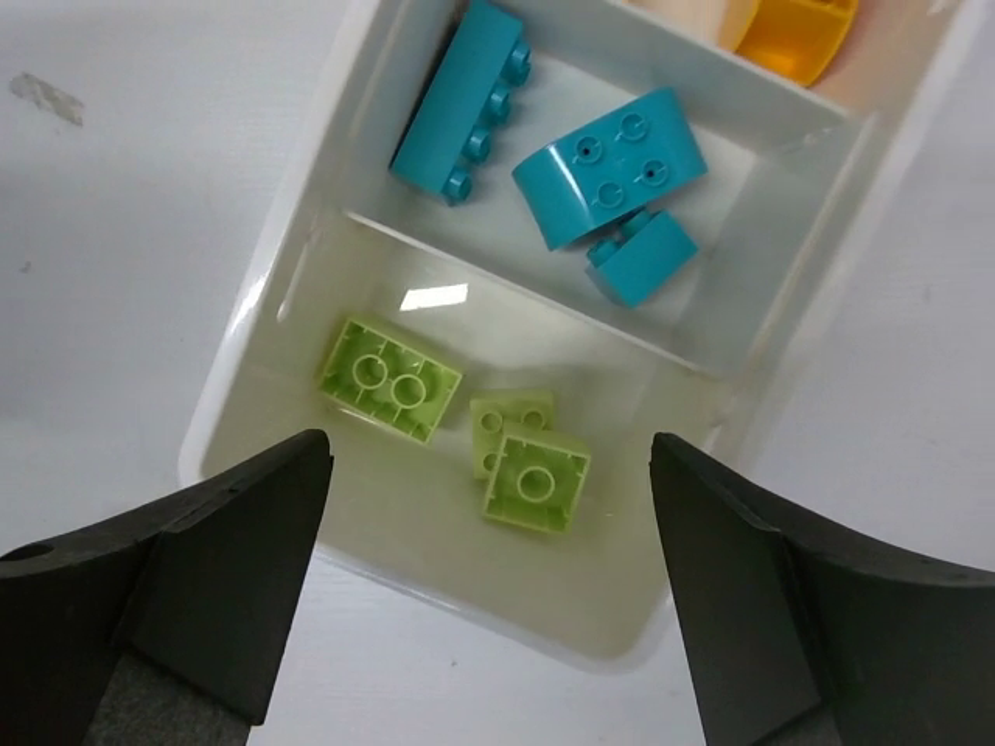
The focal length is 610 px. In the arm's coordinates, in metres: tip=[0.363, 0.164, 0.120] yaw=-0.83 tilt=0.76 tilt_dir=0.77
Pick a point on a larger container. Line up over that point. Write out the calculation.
Larger container: at (806, 163)
Going straight down, the gripper lands at: (504, 394)
Error right in the picture ≈ 0.098 m
Error up in the picture ≈ 0.079 m
Picture right, in the arm's axes = (cos(yaw), sin(yaw)) = (cos(-0.83), sin(-0.83)) = (0.675, -0.738)
Picture up, in the arm's axes = (-sin(yaw), cos(yaw)) = (0.738, 0.675)
Move = error right * picture right + error up * picture up = 0.098 * (0.675, -0.738) + 0.079 * (0.738, 0.675) = (0.124, -0.019) m
Target = tip + move = (0.363, 0.164) + (0.124, -0.019) = (0.487, 0.145) m
Length of the move = sqrt(0.124^2 + (-0.019)^2) = 0.125 m
Lined up already (within 0.02 m)? 0.125 >= 0.02, so no
